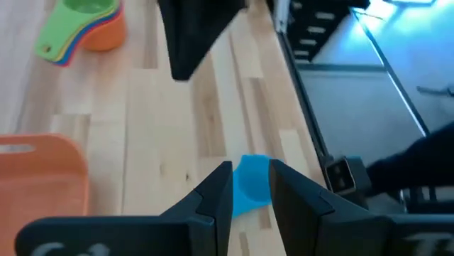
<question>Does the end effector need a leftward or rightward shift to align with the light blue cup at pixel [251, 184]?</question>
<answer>Right</answer>
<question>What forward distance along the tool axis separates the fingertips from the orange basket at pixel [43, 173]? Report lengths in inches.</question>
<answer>4.9 in</answer>
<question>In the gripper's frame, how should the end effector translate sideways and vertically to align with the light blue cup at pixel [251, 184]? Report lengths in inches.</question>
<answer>0.7 in right, then 4.2 in down</answer>
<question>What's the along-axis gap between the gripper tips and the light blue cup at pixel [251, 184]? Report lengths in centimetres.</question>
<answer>15.0 cm</answer>
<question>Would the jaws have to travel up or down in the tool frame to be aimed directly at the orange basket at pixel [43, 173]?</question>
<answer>Down</answer>
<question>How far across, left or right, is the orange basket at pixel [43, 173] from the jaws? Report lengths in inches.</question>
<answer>8.5 in left</answer>
